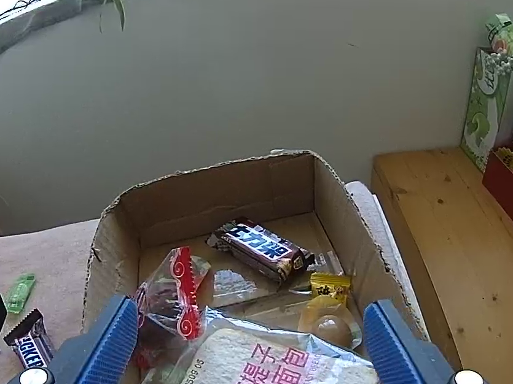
After spinning the image a half circle, would the green carton near (488, 106) lie left or right of centre?
left
After a left-right mirror of this image, would the part of the green carton near (488, 106) sit in the left or right half?
left
Would lifting the open cardboard box near (117, 259) straight up in the picture leave it on the right side of the image?
no
